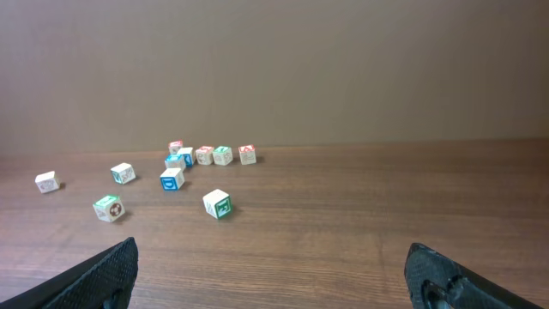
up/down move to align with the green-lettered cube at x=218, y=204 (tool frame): 6.7 in down.
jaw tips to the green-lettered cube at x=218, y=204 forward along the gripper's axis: 10.7 in.
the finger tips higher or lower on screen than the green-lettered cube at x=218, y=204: Lower.
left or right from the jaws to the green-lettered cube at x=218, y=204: Left.
